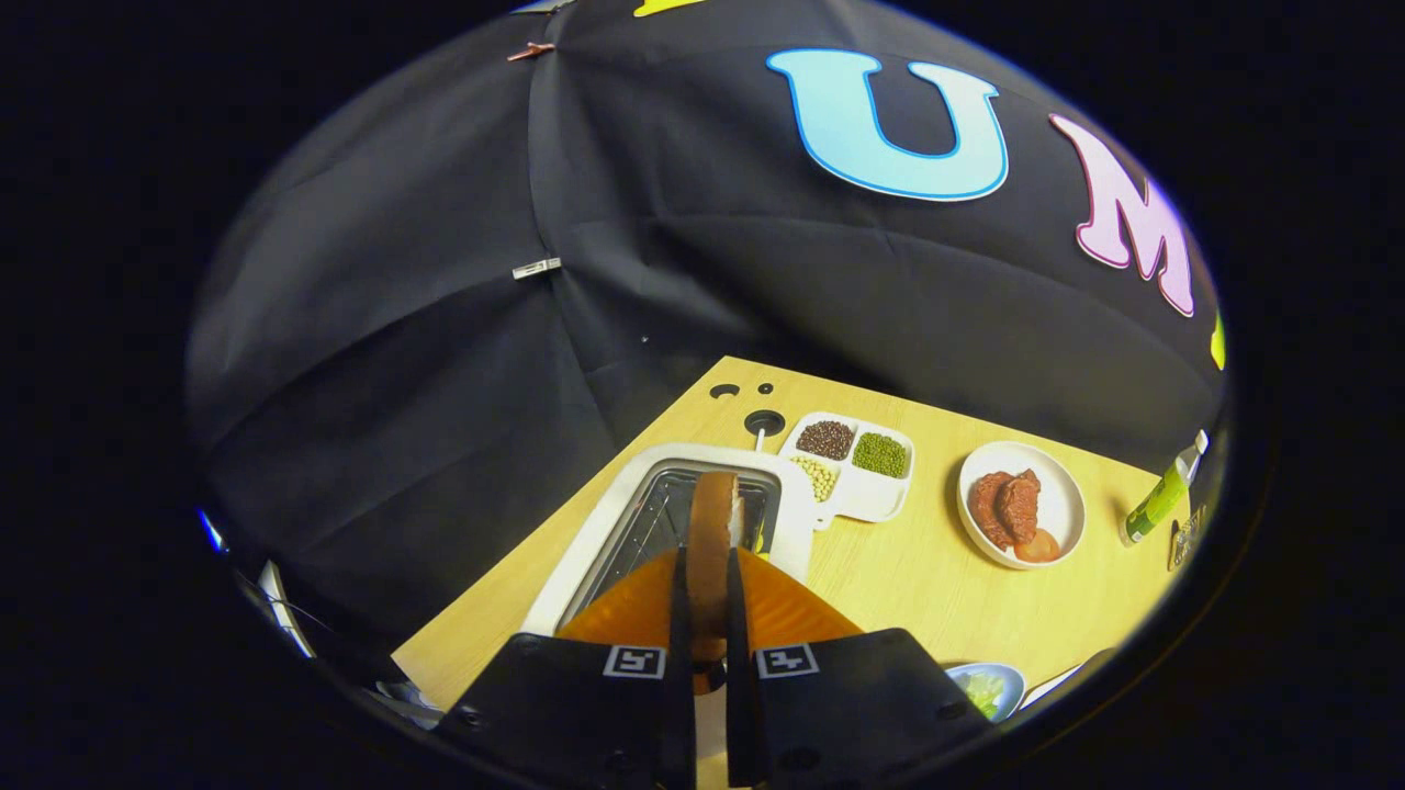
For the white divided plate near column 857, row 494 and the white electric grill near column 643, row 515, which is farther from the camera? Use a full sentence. Of the white divided plate near column 857, row 494 and the white electric grill near column 643, row 515, the more distant from the viewpoint is the white divided plate.
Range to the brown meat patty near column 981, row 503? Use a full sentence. The photo places the brown meat patty near column 981, row 503 at a depth of 12.3 in.
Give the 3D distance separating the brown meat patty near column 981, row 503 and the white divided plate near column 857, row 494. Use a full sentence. Going straight from the brown meat patty near column 981, row 503 to the white divided plate near column 857, row 494 covers 6.2 in.
